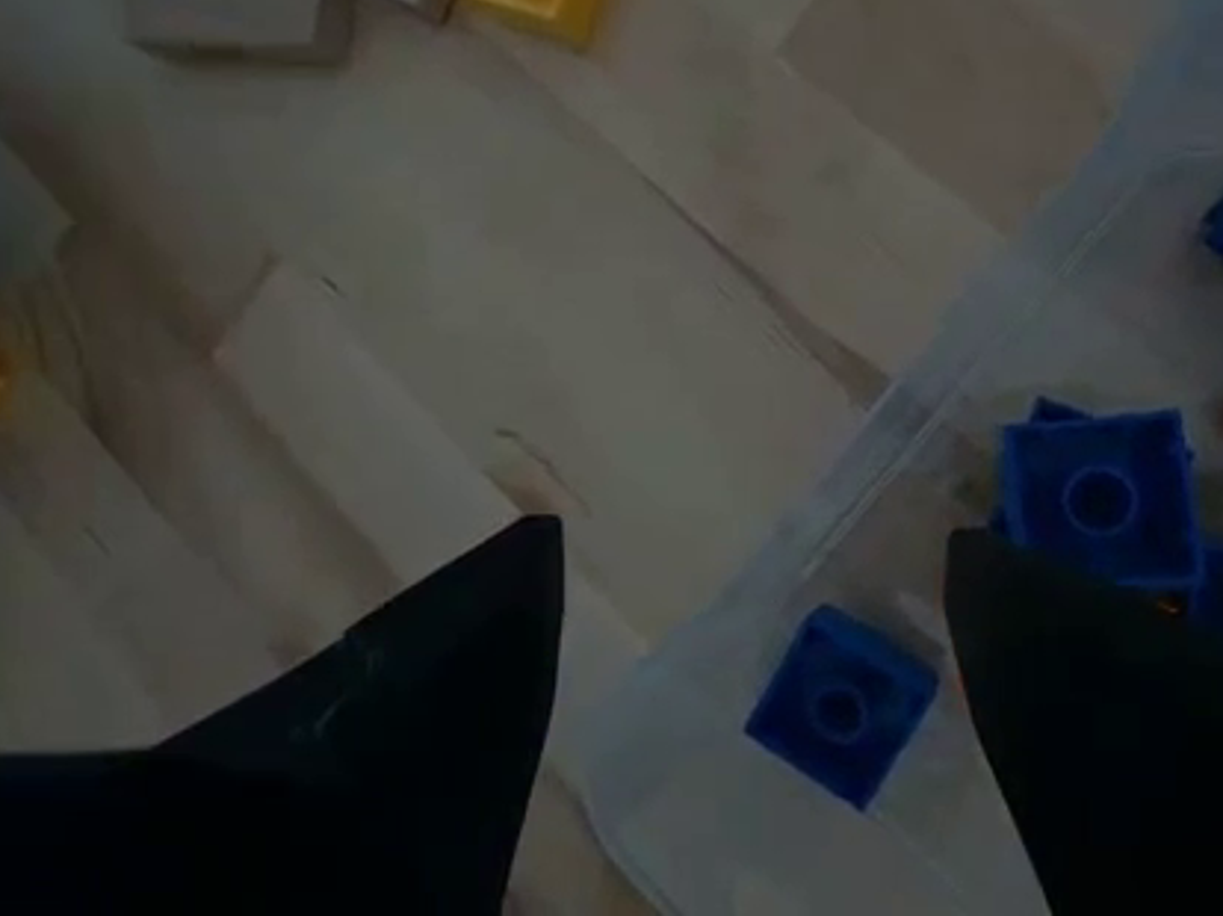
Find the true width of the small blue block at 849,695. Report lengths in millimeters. 32 millimeters.
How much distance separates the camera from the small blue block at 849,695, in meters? 0.217 meters.
